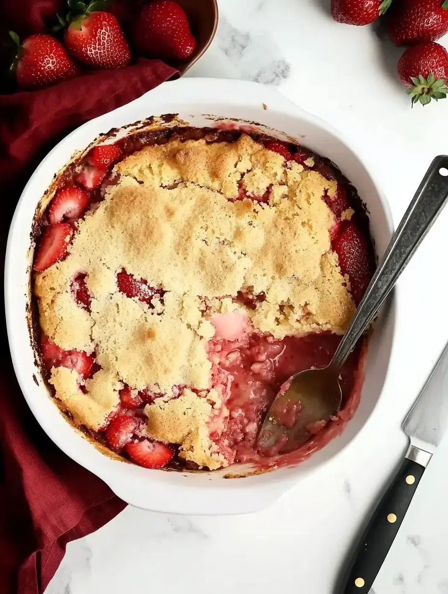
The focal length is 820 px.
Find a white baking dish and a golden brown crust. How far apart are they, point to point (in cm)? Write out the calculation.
White baking dish: at (20, 268), depth ≈ 47.4 cm
Golden brown crust: at (192, 273), depth ≈ 49.3 cm
Gap across the image ≈ 9.9 cm
Depth gap = 49.3 - 47.4 = 1.9 cm
Straight-line distance = √(gap across the image² + depth gap²) = √(9.9² + 1.9²) = 10.1 cm
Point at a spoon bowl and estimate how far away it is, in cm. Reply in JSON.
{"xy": [301, 409], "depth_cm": 50.8}
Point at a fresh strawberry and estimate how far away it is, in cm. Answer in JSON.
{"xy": [353, 258], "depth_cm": 49.4}
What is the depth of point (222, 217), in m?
0.491
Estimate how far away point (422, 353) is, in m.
0.525
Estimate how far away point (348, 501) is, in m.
0.537
